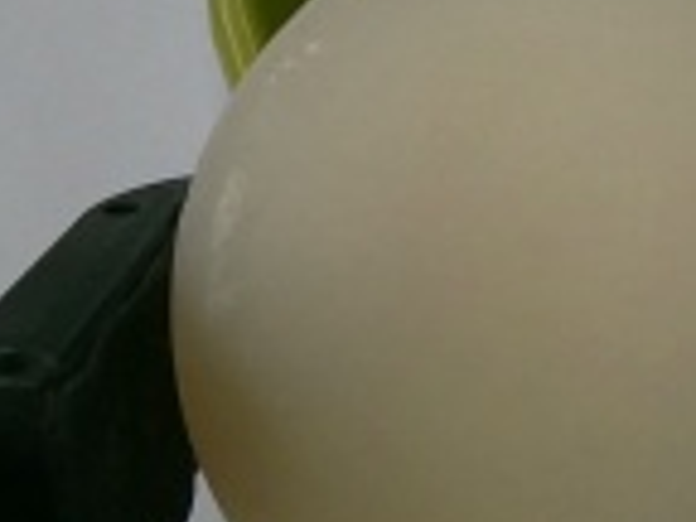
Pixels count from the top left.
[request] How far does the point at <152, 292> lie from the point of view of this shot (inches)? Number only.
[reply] 3.1
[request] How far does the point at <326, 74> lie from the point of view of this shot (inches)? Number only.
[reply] 3.0
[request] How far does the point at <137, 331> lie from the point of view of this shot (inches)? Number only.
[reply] 3.0
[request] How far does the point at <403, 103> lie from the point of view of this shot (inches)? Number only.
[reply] 2.9
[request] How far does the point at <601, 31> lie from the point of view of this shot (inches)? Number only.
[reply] 2.8
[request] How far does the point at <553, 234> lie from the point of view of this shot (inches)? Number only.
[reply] 2.8
